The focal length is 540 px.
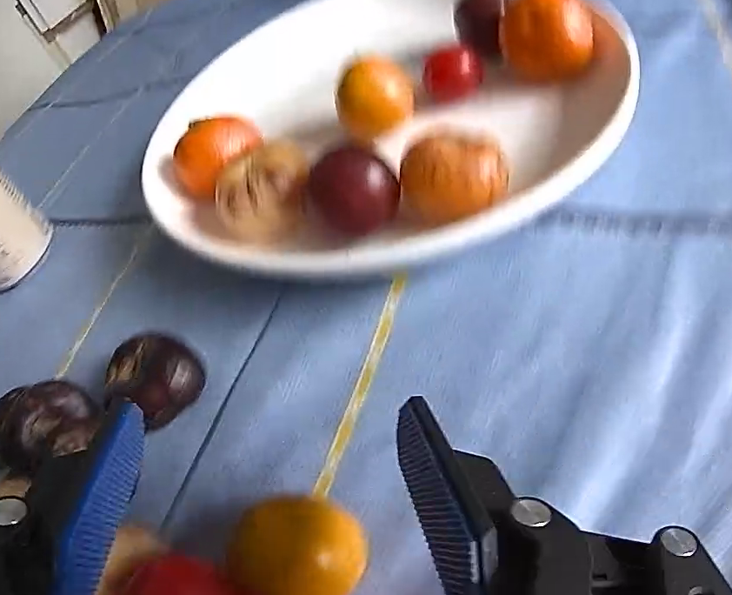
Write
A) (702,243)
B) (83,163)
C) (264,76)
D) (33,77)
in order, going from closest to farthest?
(702,243) → (264,76) → (83,163) → (33,77)

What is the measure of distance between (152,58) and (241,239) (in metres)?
0.39

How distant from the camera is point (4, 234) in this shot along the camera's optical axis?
281mm

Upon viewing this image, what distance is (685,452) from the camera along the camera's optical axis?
0.450ft

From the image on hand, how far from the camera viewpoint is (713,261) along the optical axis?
0.17 metres

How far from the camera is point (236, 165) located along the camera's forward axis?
0.22m

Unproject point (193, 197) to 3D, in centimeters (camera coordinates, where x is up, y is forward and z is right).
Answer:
(4.9, 25.1, -8.4)

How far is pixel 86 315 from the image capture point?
0.856 ft

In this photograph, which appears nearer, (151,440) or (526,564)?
(526,564)

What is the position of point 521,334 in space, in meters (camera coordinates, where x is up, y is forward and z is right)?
(-0.013, 0.181, 0.054)

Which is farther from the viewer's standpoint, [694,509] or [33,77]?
[33,77]

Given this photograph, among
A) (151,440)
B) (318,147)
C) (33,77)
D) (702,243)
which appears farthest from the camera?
(33,77)

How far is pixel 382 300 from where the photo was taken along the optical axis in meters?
0.21

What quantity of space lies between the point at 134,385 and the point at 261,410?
5.1cm

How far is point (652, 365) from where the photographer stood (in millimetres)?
158

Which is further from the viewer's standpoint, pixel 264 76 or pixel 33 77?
pixel 33 77

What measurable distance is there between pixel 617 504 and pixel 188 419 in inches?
6.20

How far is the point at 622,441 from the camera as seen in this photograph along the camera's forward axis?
0.483ft

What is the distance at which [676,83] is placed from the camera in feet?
0.75

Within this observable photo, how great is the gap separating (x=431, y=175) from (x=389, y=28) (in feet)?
0.61

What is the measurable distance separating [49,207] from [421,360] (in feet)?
1.07

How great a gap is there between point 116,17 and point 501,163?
1611 millimetres

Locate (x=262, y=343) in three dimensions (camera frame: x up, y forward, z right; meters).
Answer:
(-0.018, 0.211, -0.041)
